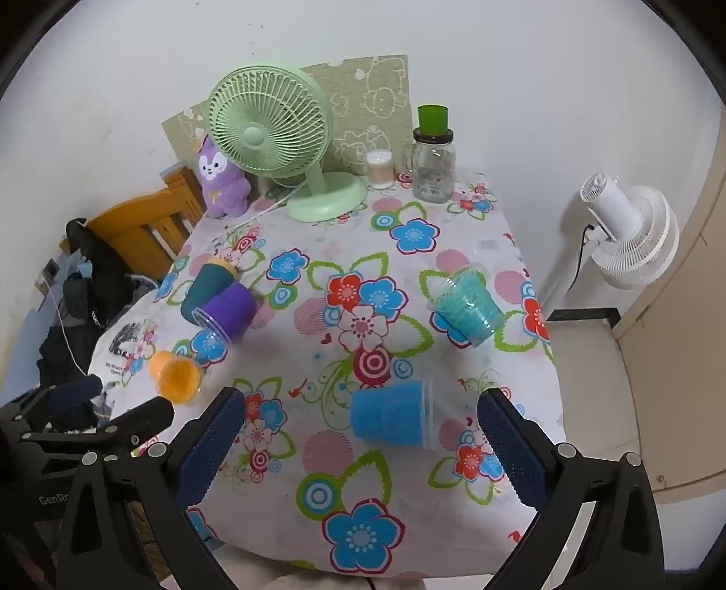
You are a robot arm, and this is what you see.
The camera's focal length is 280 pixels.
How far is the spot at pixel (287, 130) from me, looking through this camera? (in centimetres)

I'd estimate 33.3 centimetres.

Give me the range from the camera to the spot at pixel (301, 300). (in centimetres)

The spot at pixel (301, 300) sits about 41.6 centimetres away.

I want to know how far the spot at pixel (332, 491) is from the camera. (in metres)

It's about 0.259 metres away.

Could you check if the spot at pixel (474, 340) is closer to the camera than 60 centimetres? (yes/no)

yes

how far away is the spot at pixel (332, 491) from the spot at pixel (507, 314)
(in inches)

Roughly 12.4 inches in a straight line.

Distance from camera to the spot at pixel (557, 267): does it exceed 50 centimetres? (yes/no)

yes

